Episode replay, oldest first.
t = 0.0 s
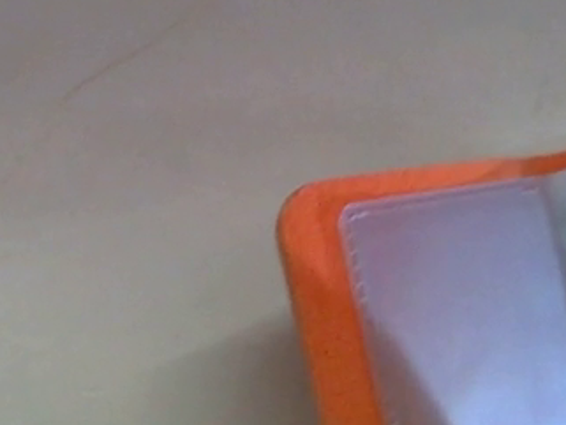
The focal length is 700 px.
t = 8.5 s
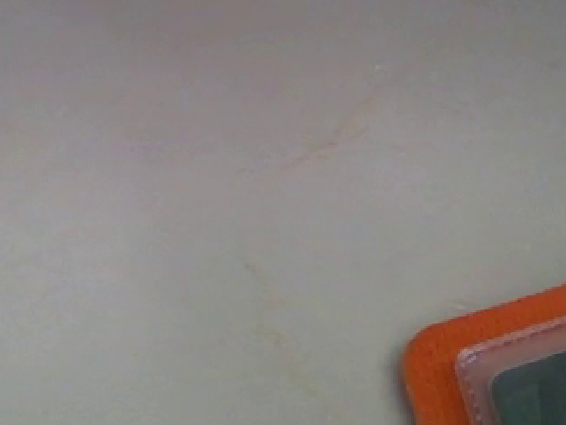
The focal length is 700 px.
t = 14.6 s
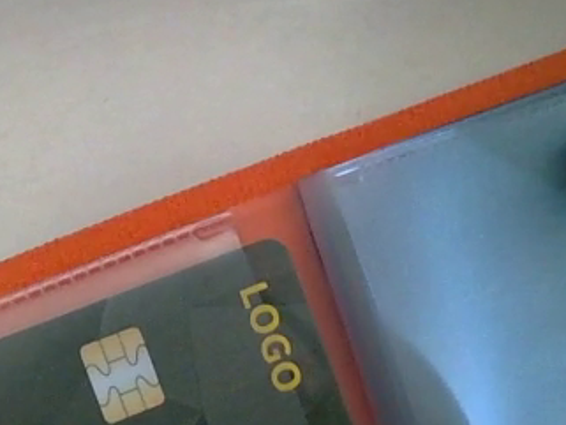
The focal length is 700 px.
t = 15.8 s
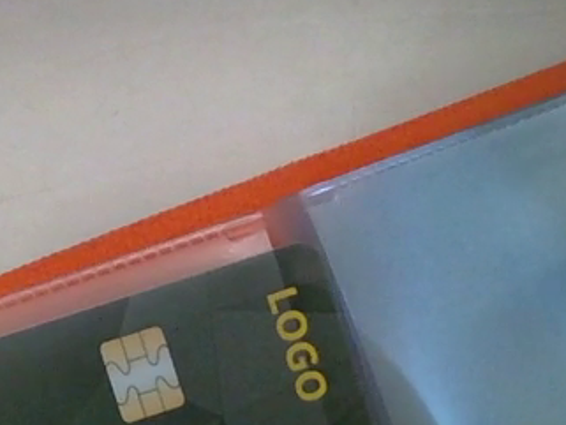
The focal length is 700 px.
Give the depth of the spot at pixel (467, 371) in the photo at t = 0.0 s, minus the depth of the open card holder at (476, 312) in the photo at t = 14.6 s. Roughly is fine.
1 inch
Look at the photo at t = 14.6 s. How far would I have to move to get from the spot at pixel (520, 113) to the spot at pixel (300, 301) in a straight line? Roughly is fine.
2 inches
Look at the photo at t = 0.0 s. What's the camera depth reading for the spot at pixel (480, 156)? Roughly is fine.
6 inches
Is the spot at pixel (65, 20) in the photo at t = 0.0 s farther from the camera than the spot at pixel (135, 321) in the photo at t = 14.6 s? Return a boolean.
true
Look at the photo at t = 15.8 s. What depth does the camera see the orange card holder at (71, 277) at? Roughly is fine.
4 inches
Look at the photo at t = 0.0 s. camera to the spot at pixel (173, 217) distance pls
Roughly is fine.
5 inches
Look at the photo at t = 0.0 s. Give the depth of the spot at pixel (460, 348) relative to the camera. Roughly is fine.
5 inches
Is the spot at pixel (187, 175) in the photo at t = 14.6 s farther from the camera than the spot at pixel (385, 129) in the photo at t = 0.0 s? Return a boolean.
false
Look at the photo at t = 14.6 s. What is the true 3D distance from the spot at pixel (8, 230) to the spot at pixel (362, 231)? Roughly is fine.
2 inches
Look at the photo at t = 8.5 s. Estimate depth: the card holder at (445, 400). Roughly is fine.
5 inches
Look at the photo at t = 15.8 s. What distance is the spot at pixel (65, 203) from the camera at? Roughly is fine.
4 inches
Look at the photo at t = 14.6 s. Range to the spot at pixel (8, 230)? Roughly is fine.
4 inches
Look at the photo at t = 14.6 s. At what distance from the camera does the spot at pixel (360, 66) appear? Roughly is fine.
4 inches
